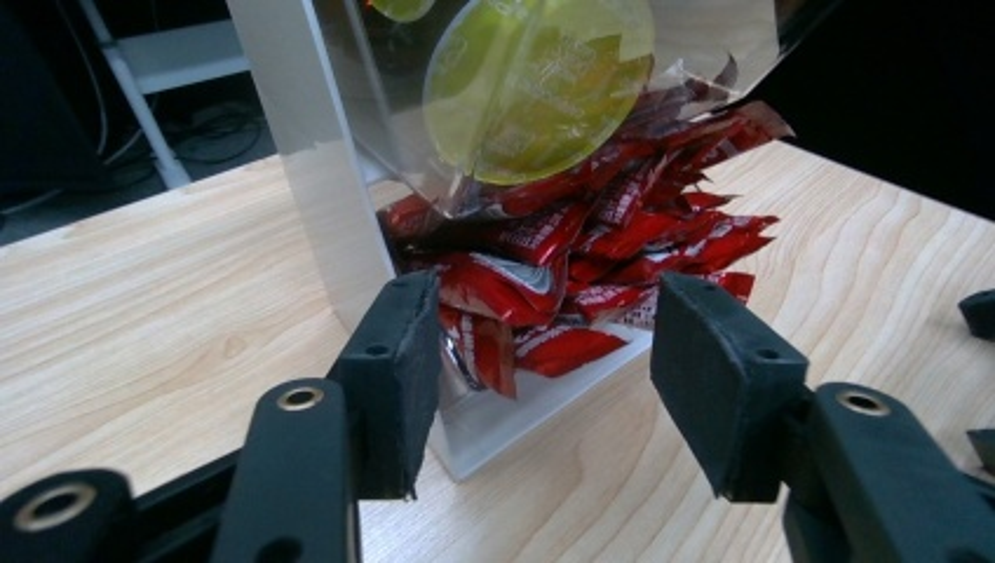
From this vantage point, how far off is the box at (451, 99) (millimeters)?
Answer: Roughly 104 mm.
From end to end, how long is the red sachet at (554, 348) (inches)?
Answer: Approximately 1.0 in.
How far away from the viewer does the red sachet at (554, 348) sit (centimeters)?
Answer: That's 14.3 cm.
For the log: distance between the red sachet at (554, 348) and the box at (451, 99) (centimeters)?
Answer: About 7.3 cm apart.
